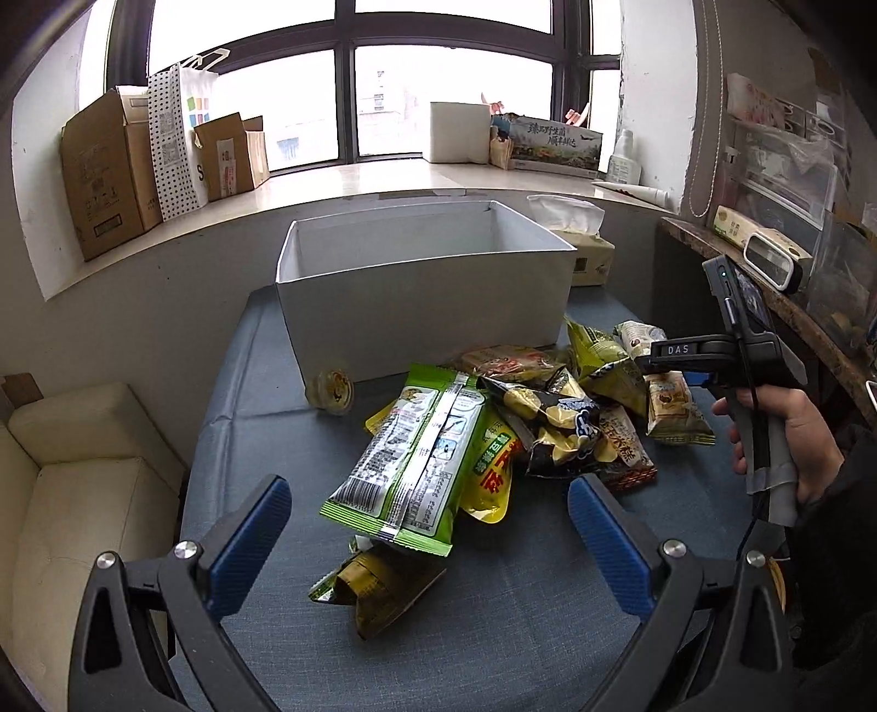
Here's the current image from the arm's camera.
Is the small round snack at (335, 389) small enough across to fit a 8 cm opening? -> Yep.
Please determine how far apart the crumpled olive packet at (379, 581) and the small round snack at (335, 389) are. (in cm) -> 17.3 cm.
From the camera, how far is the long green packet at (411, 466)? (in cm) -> 20.3 cm.
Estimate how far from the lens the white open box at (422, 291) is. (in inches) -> 11.2 in.
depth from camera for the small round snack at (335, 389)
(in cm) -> 29.0 cm.
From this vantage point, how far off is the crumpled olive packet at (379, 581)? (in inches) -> 6.5 in.
